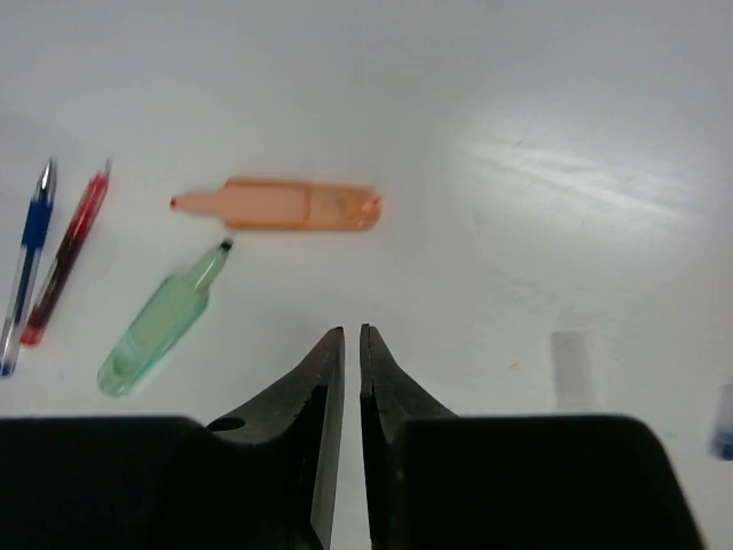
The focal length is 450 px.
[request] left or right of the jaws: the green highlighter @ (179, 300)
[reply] That's left.
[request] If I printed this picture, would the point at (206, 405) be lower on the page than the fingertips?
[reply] Yes.
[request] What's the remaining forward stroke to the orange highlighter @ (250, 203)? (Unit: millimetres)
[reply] Around 100 mm forward.
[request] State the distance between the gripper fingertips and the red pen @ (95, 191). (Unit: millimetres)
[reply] Looks like 200 mm.
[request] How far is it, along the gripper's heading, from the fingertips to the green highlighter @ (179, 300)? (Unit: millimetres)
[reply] I'd say 72 mm.
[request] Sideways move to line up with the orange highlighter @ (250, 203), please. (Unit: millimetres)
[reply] Roughly 56 mm to the left.
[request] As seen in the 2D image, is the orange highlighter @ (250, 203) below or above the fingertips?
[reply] The orange highlighter @ (250, 203) appears above the fingertips in the 2D image.
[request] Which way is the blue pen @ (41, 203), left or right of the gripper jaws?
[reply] Left, as far as I can tell.
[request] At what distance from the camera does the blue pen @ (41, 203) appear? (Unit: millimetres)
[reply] I'd estimate 262 mm.
